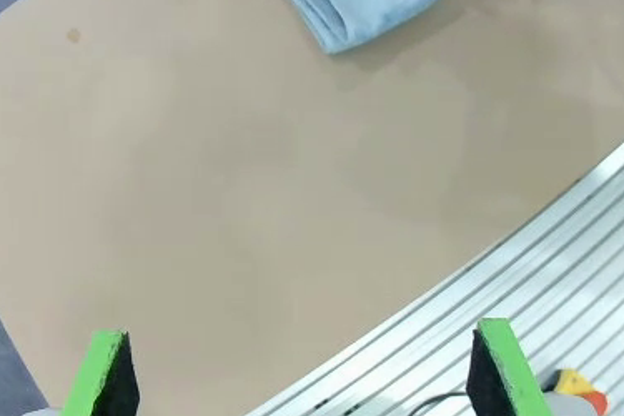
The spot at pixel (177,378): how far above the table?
0 millimetres.
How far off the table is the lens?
658 millimetres.
